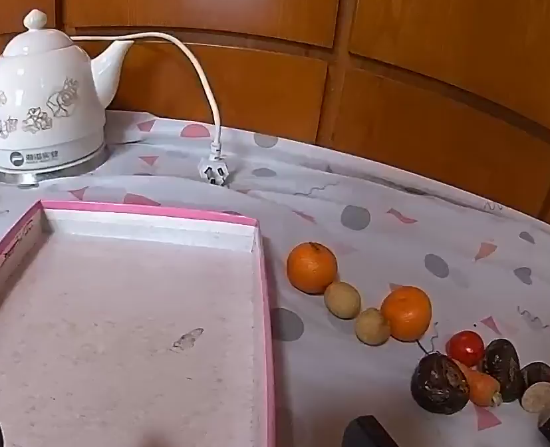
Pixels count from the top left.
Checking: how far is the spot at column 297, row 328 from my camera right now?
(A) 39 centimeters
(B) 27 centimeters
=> B
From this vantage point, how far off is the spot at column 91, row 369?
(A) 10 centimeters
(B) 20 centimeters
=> B
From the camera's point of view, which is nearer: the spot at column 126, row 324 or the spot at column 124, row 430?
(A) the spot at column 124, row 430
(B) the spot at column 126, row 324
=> A
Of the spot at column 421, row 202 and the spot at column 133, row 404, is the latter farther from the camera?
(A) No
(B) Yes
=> A
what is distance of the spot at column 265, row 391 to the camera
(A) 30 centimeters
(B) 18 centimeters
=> B
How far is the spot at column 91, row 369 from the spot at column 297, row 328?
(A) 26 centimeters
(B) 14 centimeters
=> B
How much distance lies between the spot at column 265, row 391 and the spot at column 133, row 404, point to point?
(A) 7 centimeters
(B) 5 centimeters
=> A
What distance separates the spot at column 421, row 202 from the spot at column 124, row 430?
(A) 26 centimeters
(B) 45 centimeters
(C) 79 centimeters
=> B
